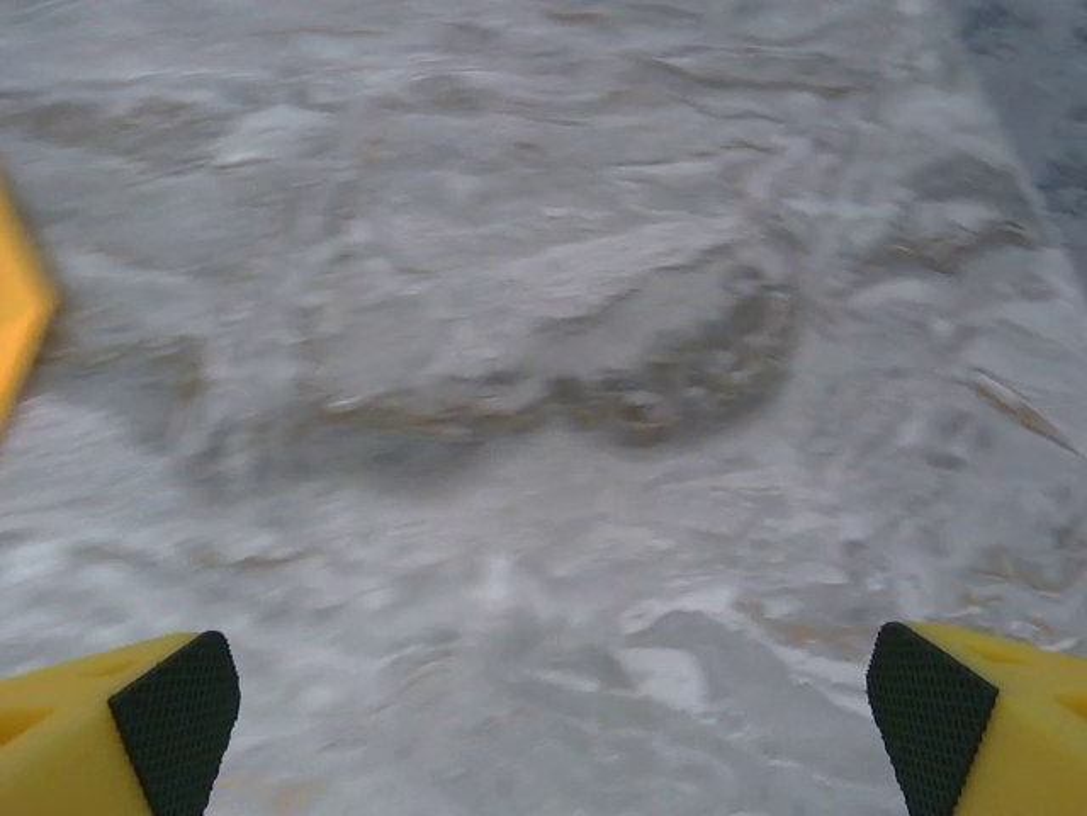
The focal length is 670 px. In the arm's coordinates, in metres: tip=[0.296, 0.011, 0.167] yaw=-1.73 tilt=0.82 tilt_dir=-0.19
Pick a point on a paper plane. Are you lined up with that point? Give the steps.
Paper plane: at (17, 315)
Where the gripper would land if lowered straight down: (542, 669)
Error right in the picture ≈ -0.208 m
Error up in the picture ≈ 0.134 m
Picture right, in the arm's axes = (cos(yaw), sin(yaw)) = (cos(-1.73), sin(-1.73)) = (-0.159, -0.987)
Picture up, in the arm's axes = (-sin(yaw), cos(yaw)) = (0.987, -0.159)
Move = error right · picture right + error up · picture up = -0.208 · (-0.159, -0.987) + 0.134 · (0.987, -0.159) = (0.165, 0.184) m
New position = tip + move = (0.296, 0.011) + (0.165, 0.184) = (0.461, 0.195) m
Length of the move = √(0.165² + 0.184²) = 0.247 m
Lined up (within 0.02 m)? 0.247 ≥ 0.02, so no
